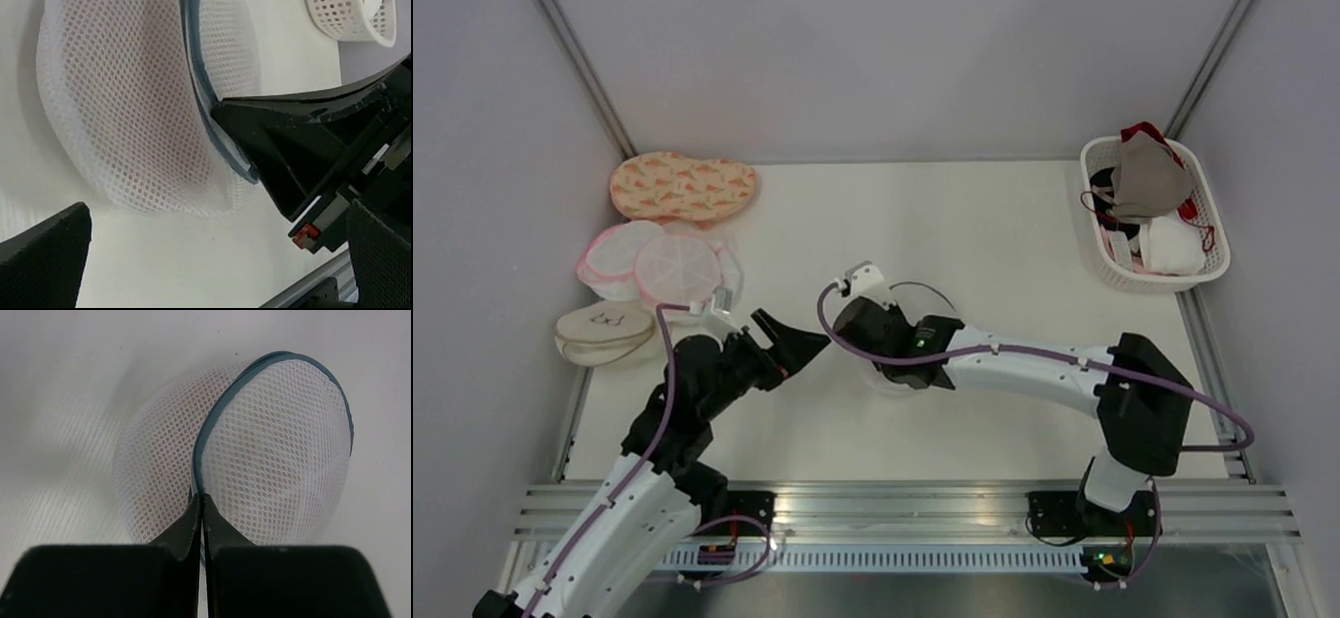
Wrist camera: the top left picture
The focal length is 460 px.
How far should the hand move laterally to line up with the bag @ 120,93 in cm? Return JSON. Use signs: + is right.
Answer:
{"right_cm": -5.7}
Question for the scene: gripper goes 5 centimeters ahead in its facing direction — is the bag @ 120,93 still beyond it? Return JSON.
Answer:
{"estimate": true}
